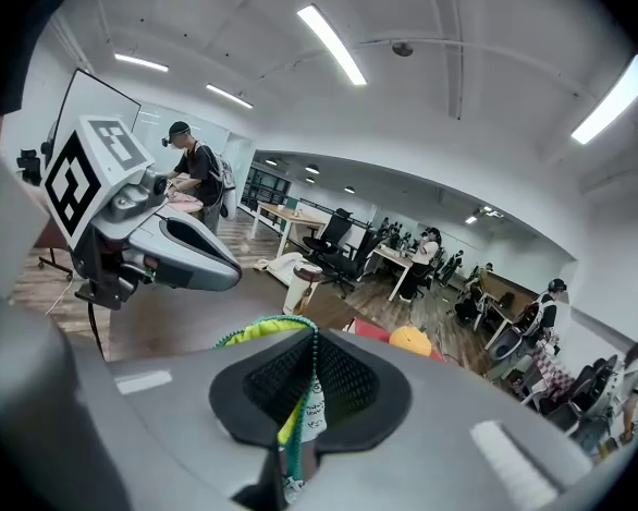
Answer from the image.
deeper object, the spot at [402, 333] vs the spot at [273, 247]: The spot at [273, 247].
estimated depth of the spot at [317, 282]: 0.47 meters.
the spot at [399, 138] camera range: 2.28 meters.
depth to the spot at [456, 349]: 1.92 meters.
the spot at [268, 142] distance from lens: 4.08 meters.
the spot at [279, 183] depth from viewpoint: 5.52 meters.
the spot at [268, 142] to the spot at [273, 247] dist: 3.29 meters.
